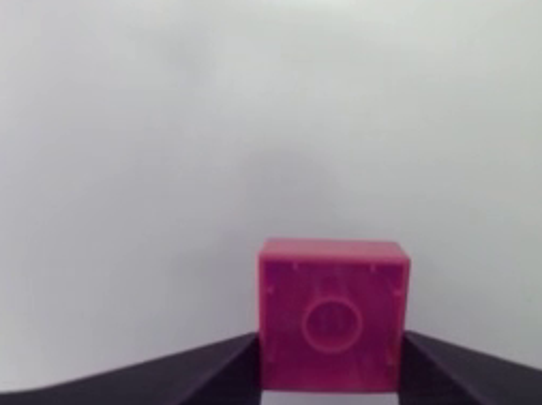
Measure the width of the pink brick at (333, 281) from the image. 31 mm
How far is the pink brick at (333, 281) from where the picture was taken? 100 mm
